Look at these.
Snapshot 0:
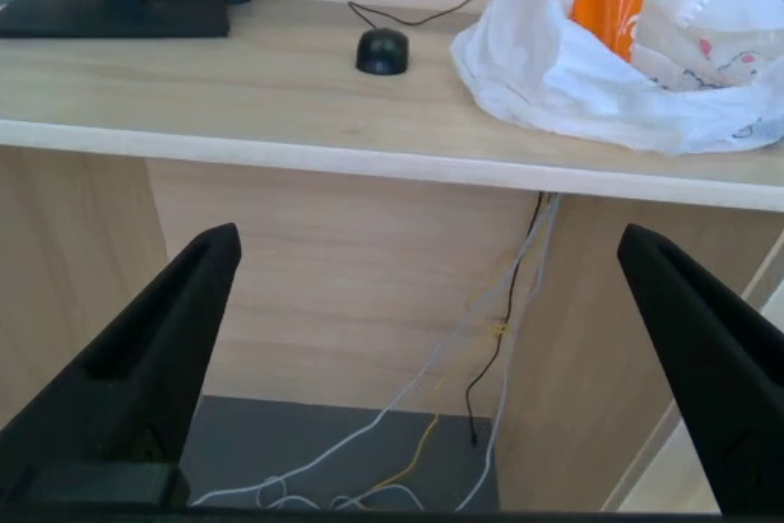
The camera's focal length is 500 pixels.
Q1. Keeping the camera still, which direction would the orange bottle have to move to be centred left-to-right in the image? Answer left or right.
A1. left

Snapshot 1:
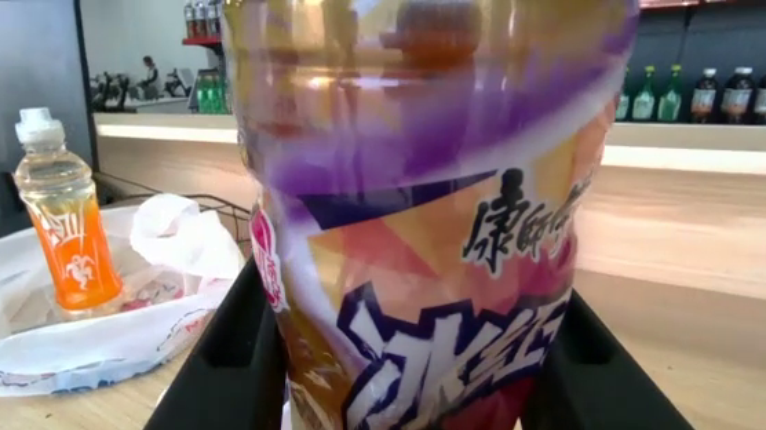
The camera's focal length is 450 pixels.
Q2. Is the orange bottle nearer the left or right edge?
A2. left

